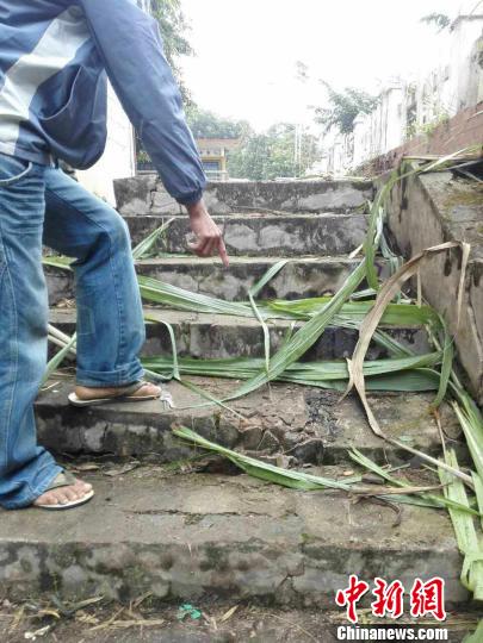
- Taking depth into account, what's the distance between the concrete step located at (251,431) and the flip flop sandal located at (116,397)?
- Just about 0.40 metres.
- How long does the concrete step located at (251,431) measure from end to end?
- 1.16 metres end to end.
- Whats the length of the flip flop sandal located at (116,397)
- I'd put the flip flop sandal located at (116,397) at 0.26 metres.
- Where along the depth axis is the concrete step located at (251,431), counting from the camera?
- It's 1.94 metres away.
